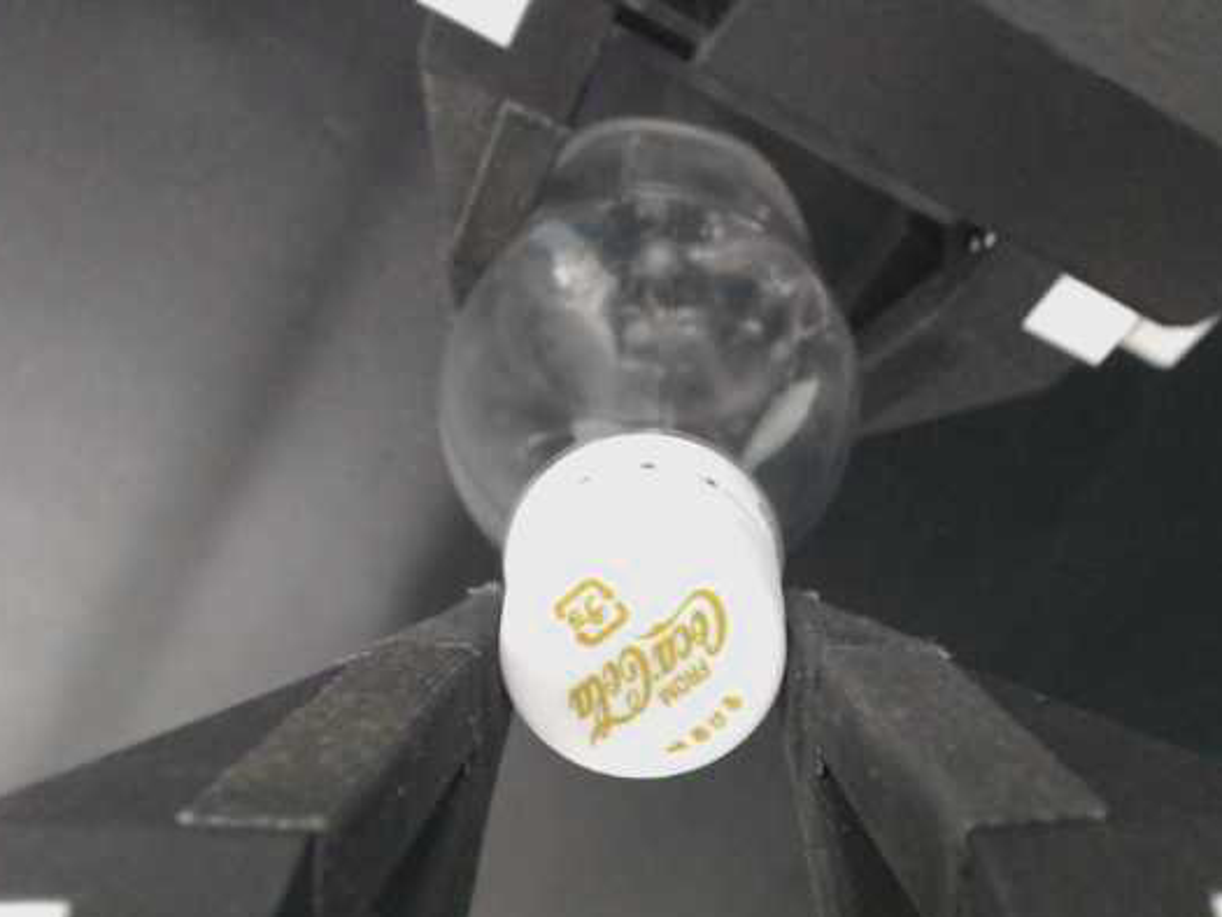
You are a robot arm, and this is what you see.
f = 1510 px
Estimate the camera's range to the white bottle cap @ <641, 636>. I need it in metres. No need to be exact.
0.15 meters.
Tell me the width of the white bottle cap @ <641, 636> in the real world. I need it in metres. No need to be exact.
0.03 meters.
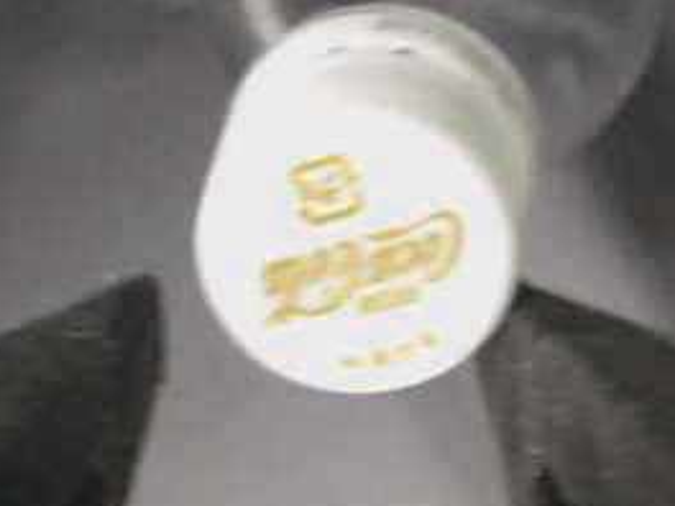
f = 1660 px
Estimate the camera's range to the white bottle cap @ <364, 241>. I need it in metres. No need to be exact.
0.15 meters.
